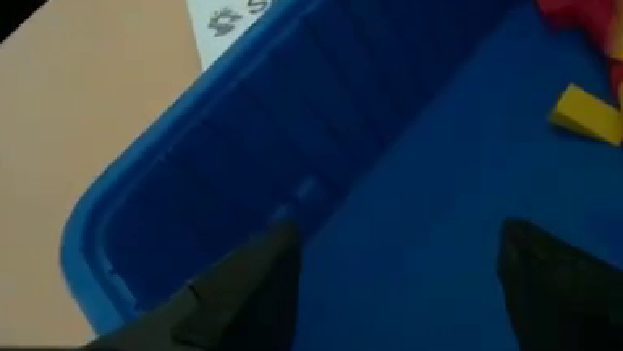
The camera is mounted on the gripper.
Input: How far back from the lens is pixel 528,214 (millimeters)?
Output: I'd estimate 421 mm.
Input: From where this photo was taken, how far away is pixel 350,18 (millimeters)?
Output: I'd say 384 mm.
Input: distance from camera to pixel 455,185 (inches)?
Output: I'd estimate 18.1 in.
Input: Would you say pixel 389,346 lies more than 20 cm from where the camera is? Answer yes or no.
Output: Yes.
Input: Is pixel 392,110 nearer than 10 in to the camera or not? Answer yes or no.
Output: No.
